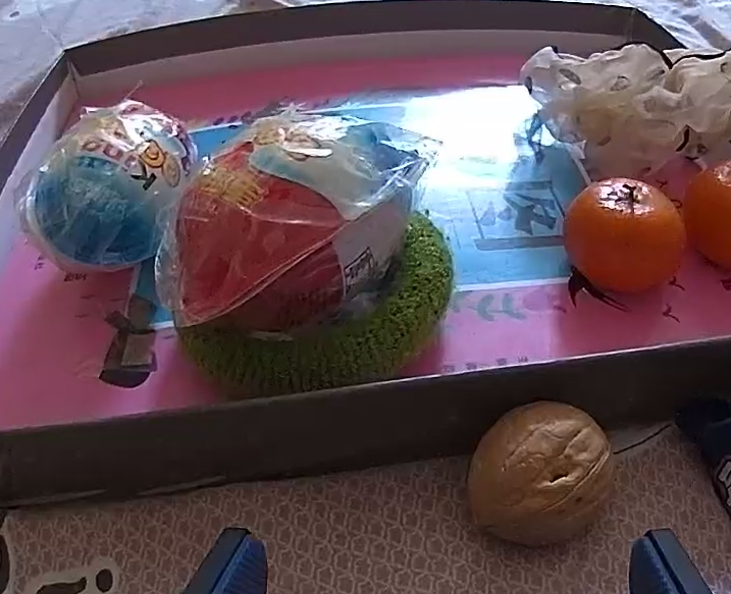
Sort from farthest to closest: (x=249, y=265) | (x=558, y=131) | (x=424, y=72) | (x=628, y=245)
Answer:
(x=424, y=72)
(x=558, y=131)
(x=628, y=245)
(x=249, y=265)

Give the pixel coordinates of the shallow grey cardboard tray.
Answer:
(363, 435)

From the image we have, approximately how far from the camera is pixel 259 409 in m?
0.13

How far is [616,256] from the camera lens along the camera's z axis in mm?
172

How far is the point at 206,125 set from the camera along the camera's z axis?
265 millimetres

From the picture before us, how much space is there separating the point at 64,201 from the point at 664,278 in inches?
7.00

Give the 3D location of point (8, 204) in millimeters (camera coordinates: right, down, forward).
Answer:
(-143, -40, 220)

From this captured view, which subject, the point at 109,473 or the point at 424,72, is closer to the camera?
the point at 109,473

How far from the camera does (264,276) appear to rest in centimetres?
13.0

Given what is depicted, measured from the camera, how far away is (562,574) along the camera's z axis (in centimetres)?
12.9

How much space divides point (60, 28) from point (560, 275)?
0.36 meters

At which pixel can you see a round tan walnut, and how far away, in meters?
(541,473), 0.125 meters

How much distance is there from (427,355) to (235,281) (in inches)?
2.58

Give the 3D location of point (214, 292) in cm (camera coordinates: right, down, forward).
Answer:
(-3.2, -0.1, 13.1)

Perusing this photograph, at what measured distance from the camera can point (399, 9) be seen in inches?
11.43

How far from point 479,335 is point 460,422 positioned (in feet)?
0.14

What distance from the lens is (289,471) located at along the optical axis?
0.494ft

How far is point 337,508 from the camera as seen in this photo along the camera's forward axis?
145 mm

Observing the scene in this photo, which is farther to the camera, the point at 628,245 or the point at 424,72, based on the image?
the point at 424,72
